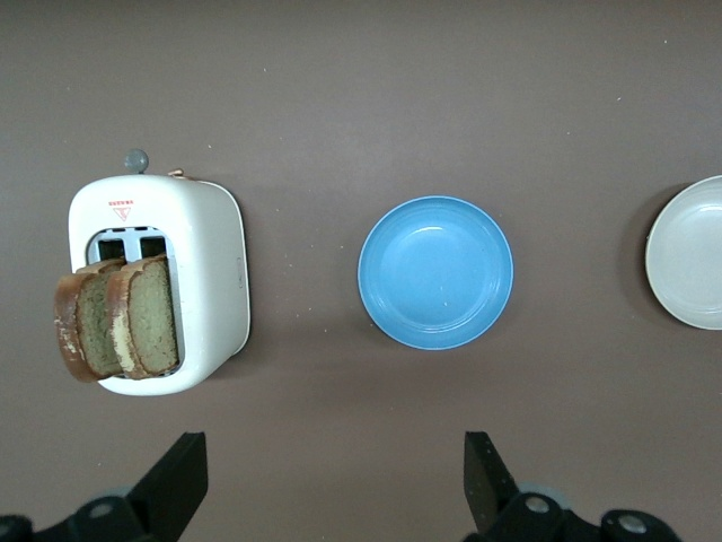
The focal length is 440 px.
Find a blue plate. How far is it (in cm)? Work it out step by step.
Pixel: (434, 262)
Edge pixels: (358, 273), (512, 273)
Span in the image = 512 - 358 = 154 px
Real span ≈ 19.9 cm
Distance = focal length × real span / span in the image = 440 × 19.9 / 154 = 56.9 cm
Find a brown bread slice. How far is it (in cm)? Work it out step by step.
Pixel: (81, 318)
Edge pixels: (86, 381), (90, 266)
Span in the image = √((90 - 86)² + (381 - 266)²) = 115 px
Real span ≈ 10.2 cm
Distance = focal length × real span / span in the image = 440 × 10.2 / 115 = 39.0 cm
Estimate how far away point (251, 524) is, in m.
0.631
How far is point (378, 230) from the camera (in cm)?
55.9
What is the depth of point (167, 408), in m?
0.611
